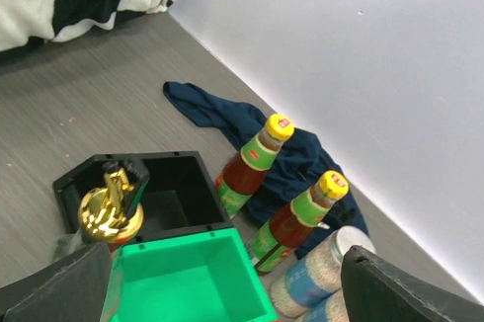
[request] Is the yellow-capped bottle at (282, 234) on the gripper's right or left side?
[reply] The yellow-capped bottle at (282, 234)? right.
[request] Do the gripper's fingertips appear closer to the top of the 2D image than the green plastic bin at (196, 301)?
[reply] Yes.
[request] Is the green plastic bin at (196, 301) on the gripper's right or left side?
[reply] The green plastic bin? left.
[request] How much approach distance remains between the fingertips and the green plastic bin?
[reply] 16.2 cm along the approach axis.
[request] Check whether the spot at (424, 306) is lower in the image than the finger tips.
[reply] Yes.
